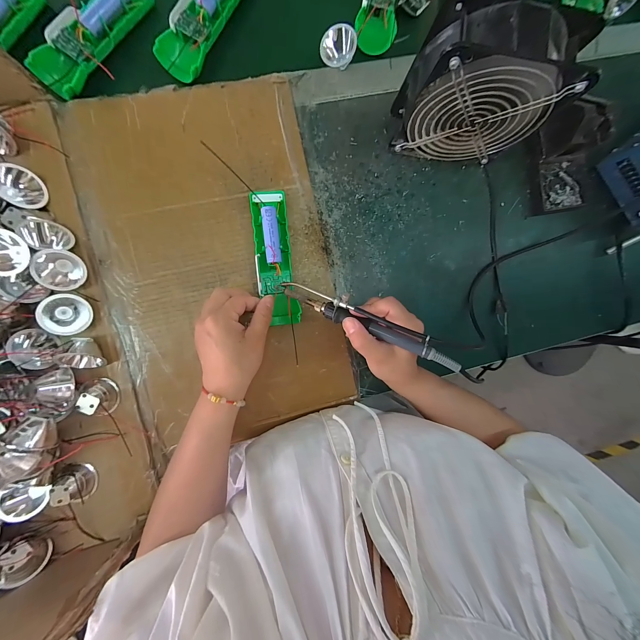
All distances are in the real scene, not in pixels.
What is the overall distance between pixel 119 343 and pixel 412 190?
16.14 inches

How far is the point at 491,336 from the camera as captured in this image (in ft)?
1.266

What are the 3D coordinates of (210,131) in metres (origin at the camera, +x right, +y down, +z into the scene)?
(-0.130, -0.223, 0.319)

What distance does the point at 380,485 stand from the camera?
0.773ft

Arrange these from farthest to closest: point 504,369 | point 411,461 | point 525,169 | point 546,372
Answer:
point 504,369
point 546,372
point 525,169
point 411,461

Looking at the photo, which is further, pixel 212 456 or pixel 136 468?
pixel 136 468

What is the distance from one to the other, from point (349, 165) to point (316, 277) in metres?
0.151

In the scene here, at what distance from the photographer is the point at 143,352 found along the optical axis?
12.75 inches

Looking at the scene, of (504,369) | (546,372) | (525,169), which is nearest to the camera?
(525,169)

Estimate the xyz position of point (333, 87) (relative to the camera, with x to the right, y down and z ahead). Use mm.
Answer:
(17, -290, 337)

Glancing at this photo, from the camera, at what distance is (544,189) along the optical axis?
1.155 ft

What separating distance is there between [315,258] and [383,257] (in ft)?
0.308

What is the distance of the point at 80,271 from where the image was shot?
0.296 metres

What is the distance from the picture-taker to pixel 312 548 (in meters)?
0.199

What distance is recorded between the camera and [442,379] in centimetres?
33.7

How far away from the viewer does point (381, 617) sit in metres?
0.160

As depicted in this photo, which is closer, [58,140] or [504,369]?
[58,140]

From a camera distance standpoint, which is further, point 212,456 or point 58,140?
point 58,140

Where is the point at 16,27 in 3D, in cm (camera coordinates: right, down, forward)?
(-32.4, -31.3, 28.9)

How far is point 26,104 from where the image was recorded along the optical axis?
289 mm

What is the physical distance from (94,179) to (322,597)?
44.6cm

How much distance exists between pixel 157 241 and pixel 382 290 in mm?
287

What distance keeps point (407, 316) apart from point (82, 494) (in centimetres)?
39.3
